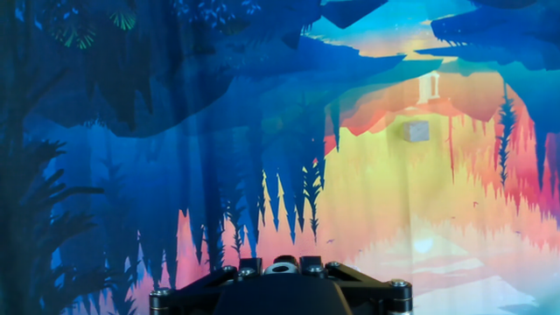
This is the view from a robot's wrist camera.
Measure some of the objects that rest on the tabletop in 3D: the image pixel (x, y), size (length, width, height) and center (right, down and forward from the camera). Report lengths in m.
- small gray cube: [415, 131], [0.023, 0.022, 0.020], [0.157, -0.031, 0.460] m

